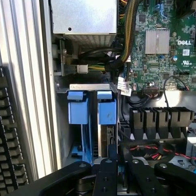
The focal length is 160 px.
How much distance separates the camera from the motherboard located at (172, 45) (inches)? Depth: 11.8in.
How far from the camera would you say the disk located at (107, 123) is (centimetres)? The camera is 18.9cm from the disk located at (107, 123).
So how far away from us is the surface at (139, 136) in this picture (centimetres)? Estimated at 25.3cm.
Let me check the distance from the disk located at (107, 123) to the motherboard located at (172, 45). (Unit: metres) The distance is about 0.216m.
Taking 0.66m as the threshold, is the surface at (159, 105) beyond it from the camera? no
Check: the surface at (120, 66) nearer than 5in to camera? no
